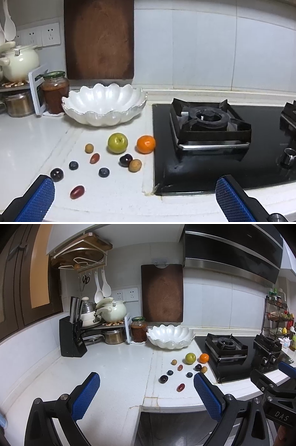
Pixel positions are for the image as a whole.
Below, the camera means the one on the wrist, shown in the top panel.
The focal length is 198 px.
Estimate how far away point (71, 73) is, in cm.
74.2
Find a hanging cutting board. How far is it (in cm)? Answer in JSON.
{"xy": [99, 29], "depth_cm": 66.7}
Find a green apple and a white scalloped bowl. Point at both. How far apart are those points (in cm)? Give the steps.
Green apple: pixel (117, 143), depth ≈ 44.8 cm
White scalloped bowl: pixel (103, 104), depth ≈ 72.7 cm
Difference in the image plane ≈ 12.9 cm
Depth difference = 72.7 - 44.8 = 27.9 cm
Total distance = √(difference in the image plane² + depth difference²) = √(12.9² + 27.9²) = 30.7 cm
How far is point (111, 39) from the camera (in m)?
0.678
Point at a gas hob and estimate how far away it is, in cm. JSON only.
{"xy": [244, 133], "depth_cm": 44.6}
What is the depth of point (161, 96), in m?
0.777
